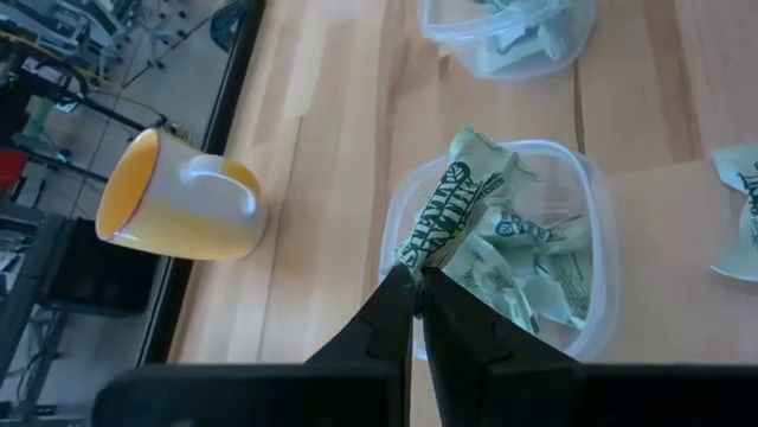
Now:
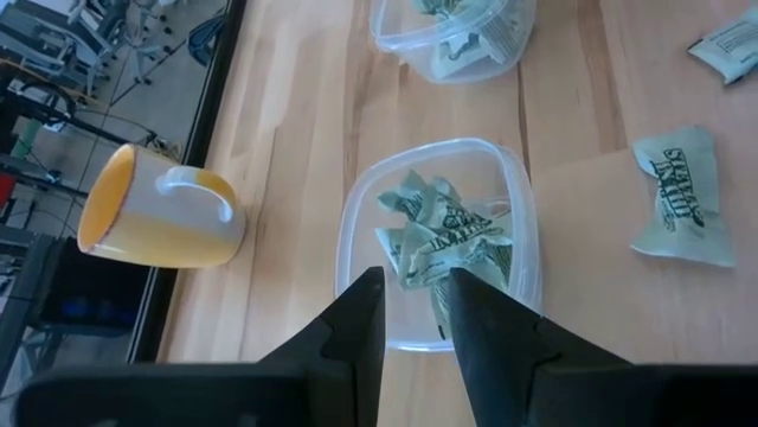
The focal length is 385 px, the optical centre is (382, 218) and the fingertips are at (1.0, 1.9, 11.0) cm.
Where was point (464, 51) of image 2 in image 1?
[515, 45]
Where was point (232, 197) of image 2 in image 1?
[257, 189]
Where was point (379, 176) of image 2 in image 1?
[428, 176]
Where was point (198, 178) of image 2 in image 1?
[223, 168]
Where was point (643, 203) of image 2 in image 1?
[725, 220]
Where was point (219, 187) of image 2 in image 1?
[244, 178]
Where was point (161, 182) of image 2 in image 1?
[185, 170]
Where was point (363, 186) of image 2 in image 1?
[410, 186]
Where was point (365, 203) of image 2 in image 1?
[411, 203]
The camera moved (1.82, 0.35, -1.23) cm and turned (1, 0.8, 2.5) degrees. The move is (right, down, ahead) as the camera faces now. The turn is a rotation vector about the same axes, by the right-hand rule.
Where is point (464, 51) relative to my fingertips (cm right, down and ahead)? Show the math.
In image 1: (515, 45)
Lens distortion: small
With the camera's turn undone = (515, 45) rotated by (-1, -0.8, -2.5) degrees = (501, 48)
Shift in x = 501 - 464 = 37 px
Pixels from centre = 501 - 382 = 119 px
Depth = (focal length * move right - pixels from centre * move ahead) / shift = (385 * 1.82 - 119 * (-1.23)) / 37 = (700.7 - (-146.37)) / 37 = 847.07 / 37 = 22.9 cm
Right of the camera = (x - centre x) * depth / focal length = (464 - 382) * 22.9 / 385 = 4.9 cm
Down from the camera = (y - centre y) * depth / focal length = (51 - 218) * 22.9 / 385 = -9.9 cm
From the fingertips = (right, down, depth) - fingertips = (4.9, -9.9, 22.9) - (1.0, 1.9, 11.0) = (3.9, -11.8, 11.9) cm
Is that point where the fingertips would close? no
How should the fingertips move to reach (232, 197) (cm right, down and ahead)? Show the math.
In image 1: (257, 189)
Lens distortion: small
With the camera's turn undone = (257, 189) rotated by (-1, -0.8, -2.5) degrees = (250, 201)
Shift in x = 250 - 232 = 18 px
Pixels from centre = 250 - 382 = -132 px
Depth = (focal length * move right - pixels from centre * move ahead) / shift = (385 * 1.82 - (-132) * (-1.23)) / 18 = (700.7 - 162.36) / 18 = 538.34 / 18 = 29.9 cm
Right of the camera = (x - centre x) * depth / focal length = (232 - 382) * 29.9 / 385 = -11.6 cm
Down from the camera = (y - centre y) * depth / focal length = (197 - 218) * 29.9 / 385 = -1.6 cm
From the fingertips = (right, down, depth) - fingertips = (-11.6, -1.6, 29.9) - (1.0, 1.9, 11.0) = (-12.6, -3.5, 18.9) cm
Is that point where the fingertips would close? no
